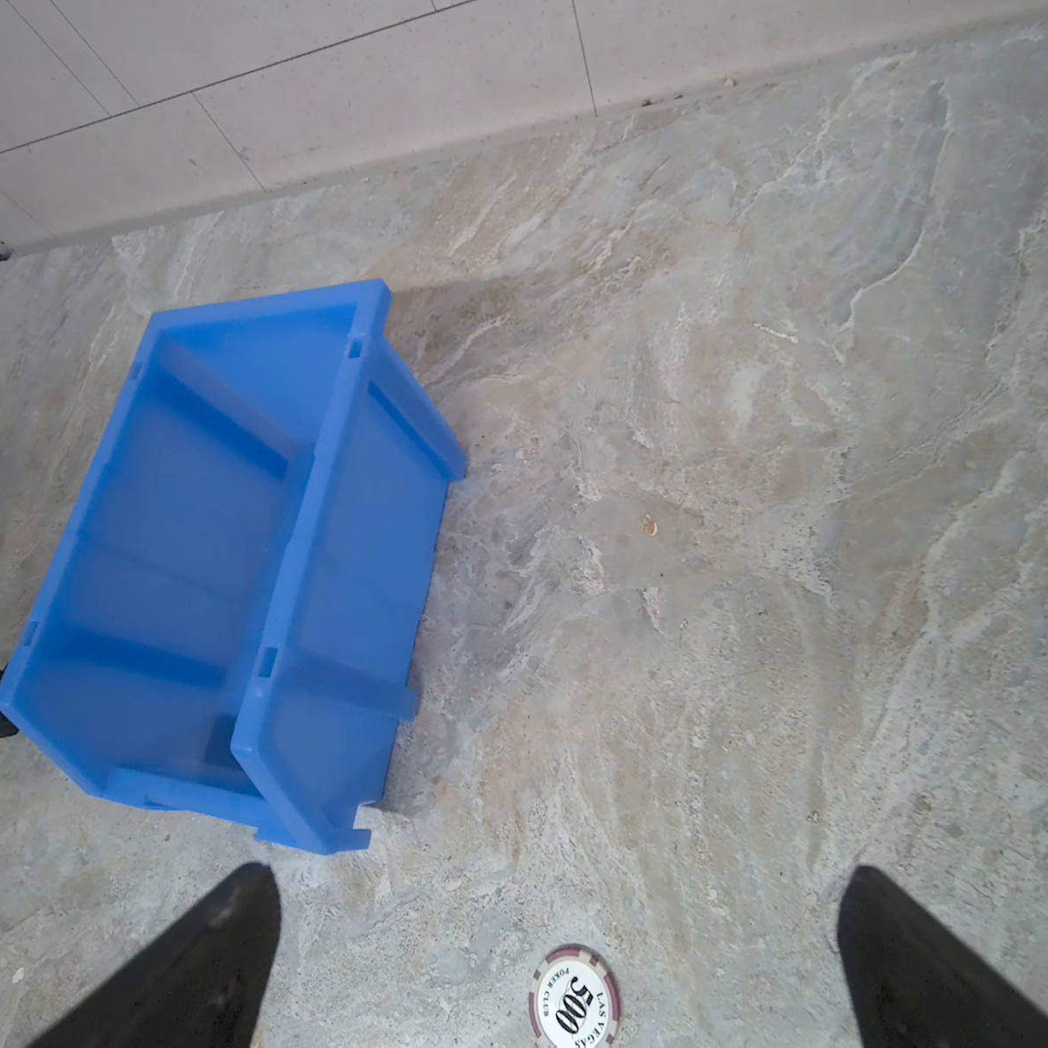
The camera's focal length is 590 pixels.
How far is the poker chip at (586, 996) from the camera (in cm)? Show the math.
Physical span ≈ 4.0 cm
Endpoints: (528, 996), (619, 996)
Span in the image = 619 - 528 = 91 px
Distance from the camera = focal length × physical span / span in the image = 590 × 4.0 / 91 = 25.9 cm
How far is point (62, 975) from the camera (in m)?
0.33
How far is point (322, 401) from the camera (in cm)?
36.8
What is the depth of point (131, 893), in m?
0.34
